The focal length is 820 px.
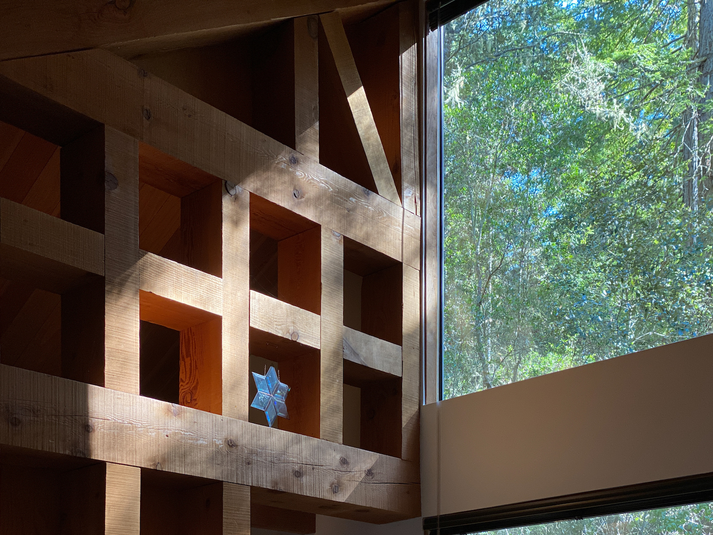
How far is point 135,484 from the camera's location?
2576mm

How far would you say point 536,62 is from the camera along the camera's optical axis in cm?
376

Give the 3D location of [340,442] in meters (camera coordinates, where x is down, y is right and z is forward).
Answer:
(0.70, -0.06, 3.29)

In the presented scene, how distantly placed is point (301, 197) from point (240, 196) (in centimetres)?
32

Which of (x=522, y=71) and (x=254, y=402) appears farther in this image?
(x=522, y=71)

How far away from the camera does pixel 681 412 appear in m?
2.88

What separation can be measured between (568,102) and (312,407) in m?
1.73

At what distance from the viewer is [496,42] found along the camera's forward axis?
3.89 m

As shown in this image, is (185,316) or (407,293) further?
(407,293)

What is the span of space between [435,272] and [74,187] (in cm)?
175

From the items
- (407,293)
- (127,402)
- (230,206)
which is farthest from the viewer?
(407,293)

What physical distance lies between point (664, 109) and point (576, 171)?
429mm

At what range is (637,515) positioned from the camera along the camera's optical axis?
2.97 metres

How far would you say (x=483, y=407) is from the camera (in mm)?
3459

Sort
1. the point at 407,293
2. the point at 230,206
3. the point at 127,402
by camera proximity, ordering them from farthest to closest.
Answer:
the point at 407,293
the point at 230,206
the point at 127,402

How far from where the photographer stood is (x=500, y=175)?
12.5 ft

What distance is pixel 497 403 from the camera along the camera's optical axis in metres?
3.41

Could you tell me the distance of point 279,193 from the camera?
3.28 m

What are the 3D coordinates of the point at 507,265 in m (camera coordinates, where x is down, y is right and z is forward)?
(-0.01, 0.67, 3.67)

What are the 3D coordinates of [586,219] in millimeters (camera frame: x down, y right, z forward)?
(-204, 970, 3469)

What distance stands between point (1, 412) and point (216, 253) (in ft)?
3.30

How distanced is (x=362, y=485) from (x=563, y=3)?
2.31 meters

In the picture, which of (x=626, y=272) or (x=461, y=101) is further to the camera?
(x=461, y=101)
